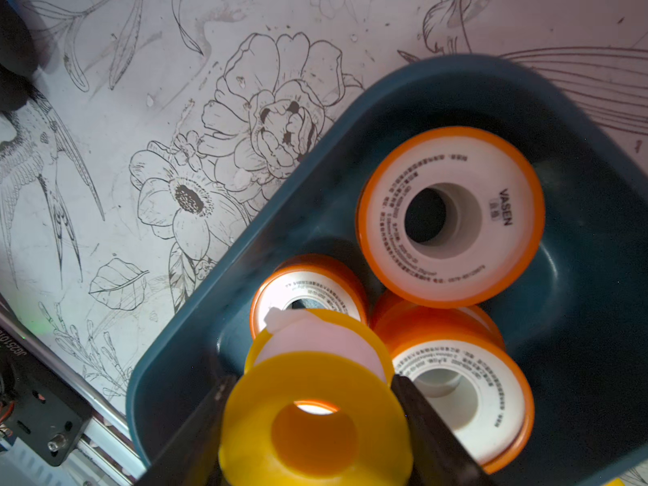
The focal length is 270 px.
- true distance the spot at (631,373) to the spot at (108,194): 318 millimetres
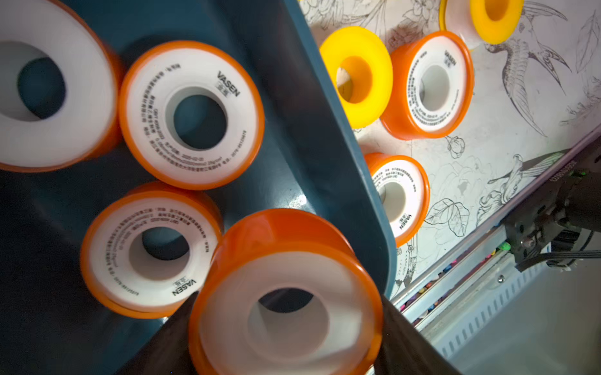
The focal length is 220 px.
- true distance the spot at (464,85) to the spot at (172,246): 246 millimetres
